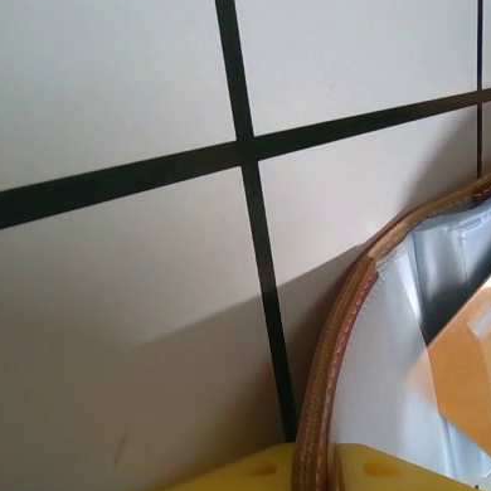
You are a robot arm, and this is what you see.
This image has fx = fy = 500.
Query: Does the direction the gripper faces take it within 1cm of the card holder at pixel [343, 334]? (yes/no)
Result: no
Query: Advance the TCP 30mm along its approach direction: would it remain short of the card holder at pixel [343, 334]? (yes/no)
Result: no
